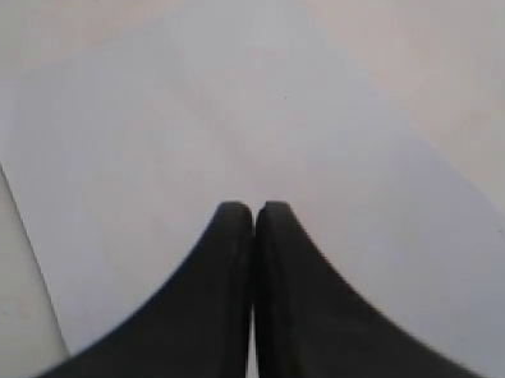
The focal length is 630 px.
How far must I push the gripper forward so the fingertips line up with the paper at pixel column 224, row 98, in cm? 27.3
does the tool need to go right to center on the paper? no
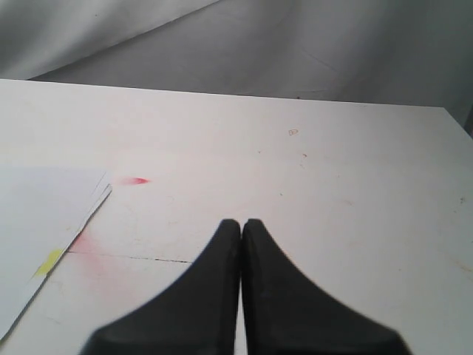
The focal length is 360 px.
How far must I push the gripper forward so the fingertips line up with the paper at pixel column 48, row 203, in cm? 25.6
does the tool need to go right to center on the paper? no
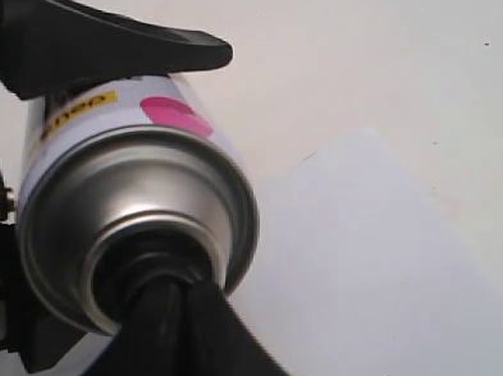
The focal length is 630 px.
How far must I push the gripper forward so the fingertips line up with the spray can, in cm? 3.2
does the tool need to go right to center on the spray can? no
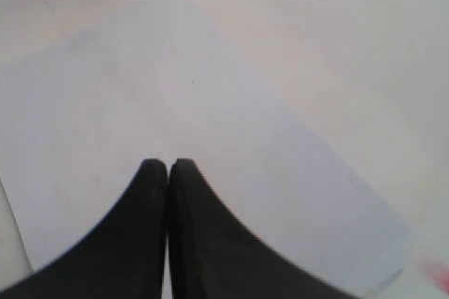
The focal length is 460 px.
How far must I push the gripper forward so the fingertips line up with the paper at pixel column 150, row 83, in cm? 27.3
